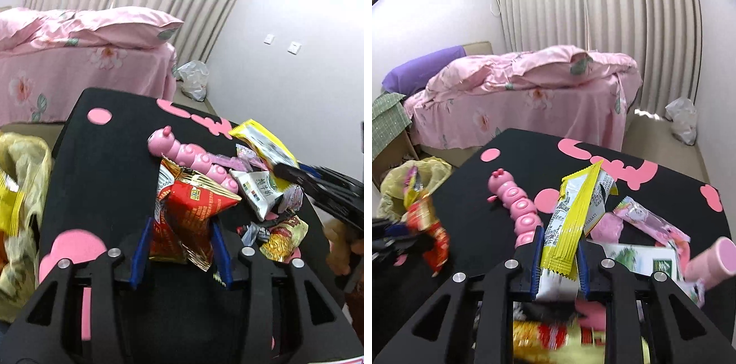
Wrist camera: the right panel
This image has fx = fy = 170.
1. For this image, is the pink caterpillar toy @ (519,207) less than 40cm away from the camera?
yes
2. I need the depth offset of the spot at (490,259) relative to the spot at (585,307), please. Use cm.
3.8
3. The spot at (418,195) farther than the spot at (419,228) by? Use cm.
12.4
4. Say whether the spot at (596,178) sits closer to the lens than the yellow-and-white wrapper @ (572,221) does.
no
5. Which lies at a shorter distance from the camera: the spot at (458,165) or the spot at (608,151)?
spot at (608,151)
